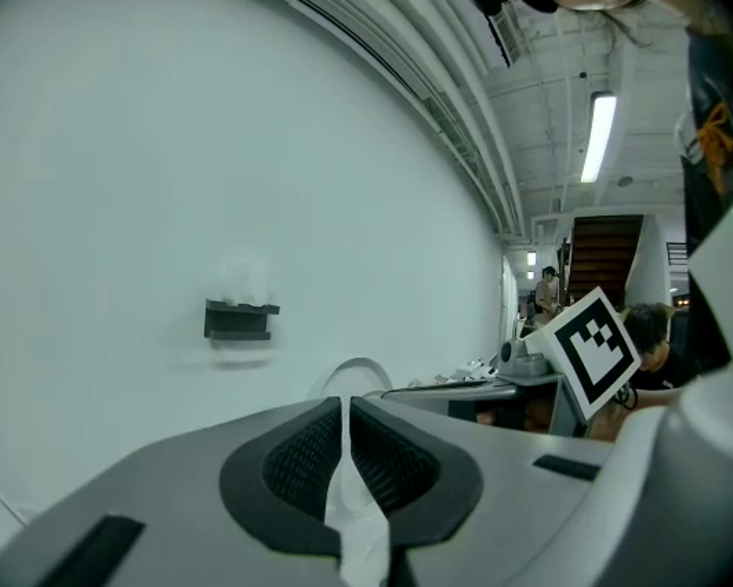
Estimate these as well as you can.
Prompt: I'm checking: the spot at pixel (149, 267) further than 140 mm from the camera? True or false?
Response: true

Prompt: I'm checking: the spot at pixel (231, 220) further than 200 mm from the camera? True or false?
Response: true

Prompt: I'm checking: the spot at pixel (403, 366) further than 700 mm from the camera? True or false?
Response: true

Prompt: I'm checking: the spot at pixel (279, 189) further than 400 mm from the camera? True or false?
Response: true

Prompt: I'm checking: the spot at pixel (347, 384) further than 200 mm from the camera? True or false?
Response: true

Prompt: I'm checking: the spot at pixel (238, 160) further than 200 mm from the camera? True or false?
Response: true

